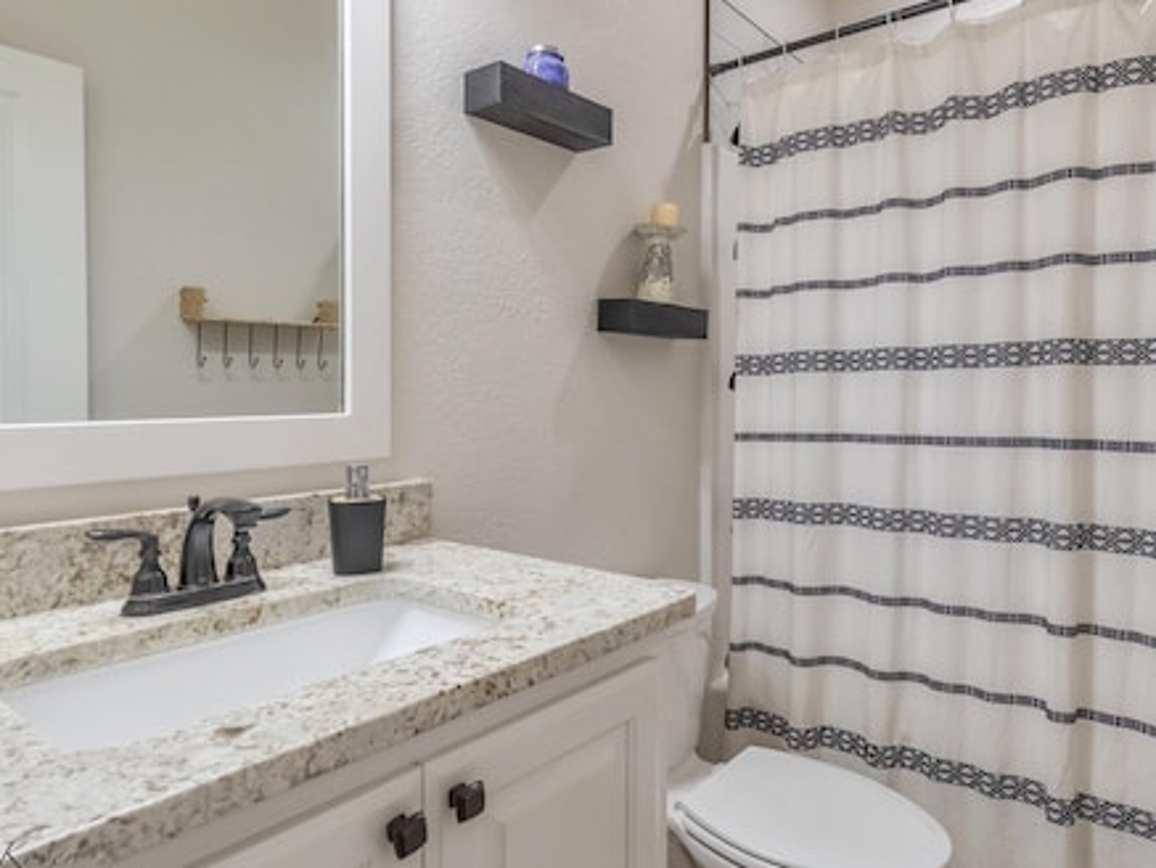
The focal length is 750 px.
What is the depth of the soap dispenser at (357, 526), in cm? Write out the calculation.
Opposite edges: (355, 464), (360, 575)
Actual size ≈ 15.9 cm
Apparent size = √((360 − 355)² + (575 − 464)²) = 111 px
Distance from the camera = focal length × actual size / apparent size = 750 × 15.9 / 111 = 107.4 cm
